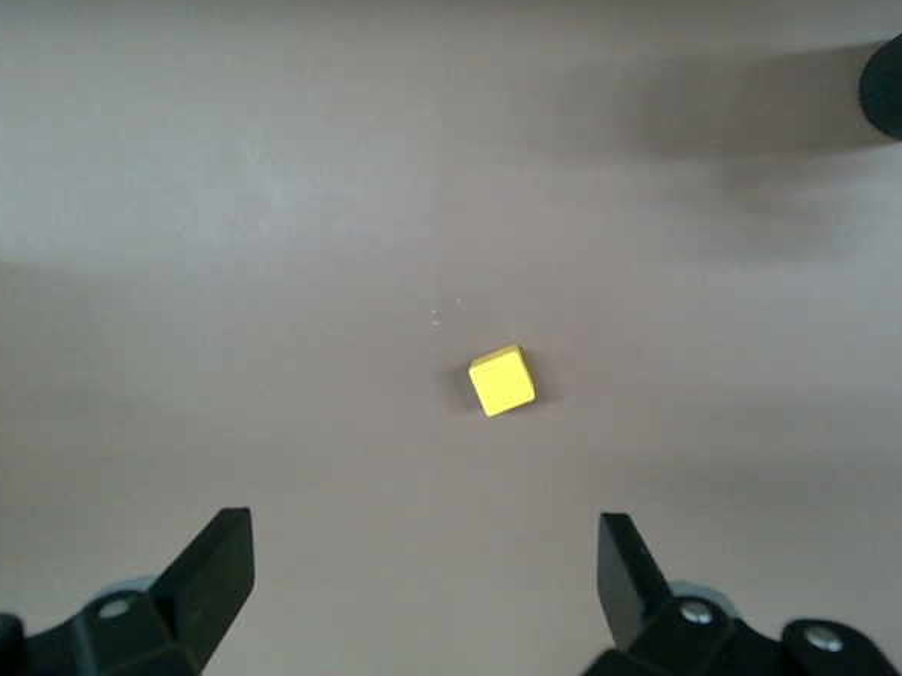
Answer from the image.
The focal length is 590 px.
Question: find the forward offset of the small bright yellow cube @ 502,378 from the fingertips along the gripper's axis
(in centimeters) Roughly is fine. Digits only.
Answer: 39

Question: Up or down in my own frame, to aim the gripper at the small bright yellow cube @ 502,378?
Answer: down

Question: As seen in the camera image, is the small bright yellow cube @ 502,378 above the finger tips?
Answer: yes

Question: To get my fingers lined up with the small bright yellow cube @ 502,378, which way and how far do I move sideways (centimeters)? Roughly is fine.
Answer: right 4

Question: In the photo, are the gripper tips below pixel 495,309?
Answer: yes

